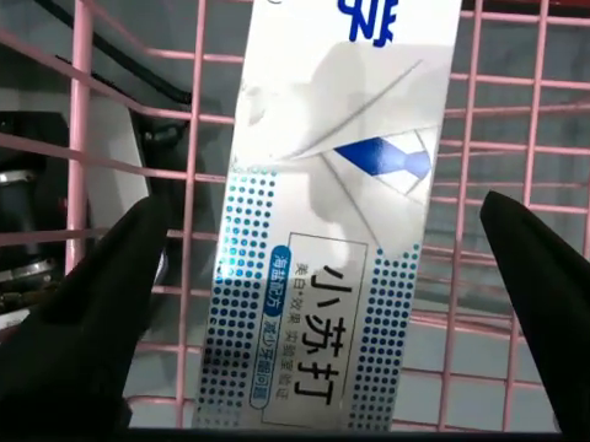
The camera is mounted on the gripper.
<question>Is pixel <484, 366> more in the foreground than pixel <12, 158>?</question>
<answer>No</answer>
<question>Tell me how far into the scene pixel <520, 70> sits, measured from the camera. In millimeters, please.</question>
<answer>720 millimetres</answer>
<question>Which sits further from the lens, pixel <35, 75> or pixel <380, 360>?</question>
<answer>Pixel <35, 75></answer>
